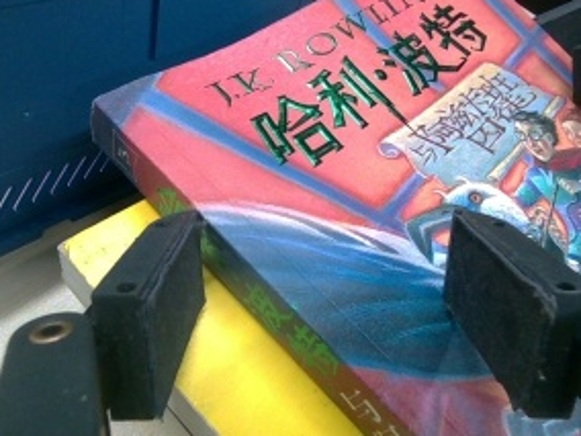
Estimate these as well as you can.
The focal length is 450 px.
Q1. How far away does pixel column 332, row 287 sit from the point where this was shot? Answer in centimeters. Number only.
A1. 9.2

Q2. How far away does pixel column 318, row 367 sit from the point where this was shot? Answer in centimeters. Number only.
A2. 9.0

Q3. How far away does pixel column 338, row 377 sit from the point where this was shot? Answer in centimeters. Number only.
A3. 9.0

Q4. How far away does pixel column 504, row 359 sit from the point where this was shot? Answer in centimeters. Number only.
A4. 7.4

Q5. How far away does pixel column 107, row 191 sit from the point where this was shot? Answer in centimeters. Number only.
A5. 17.3

Q6. How far away does pixel column 129, row 228 sit from the point where this was shot? Answer in centimeters. Number only.
A6. 9.8

Q7. If I'm looking through this camera, how far away is pixel column 332, row 66? Answer in centimeters. Number only.
A7. 13.6

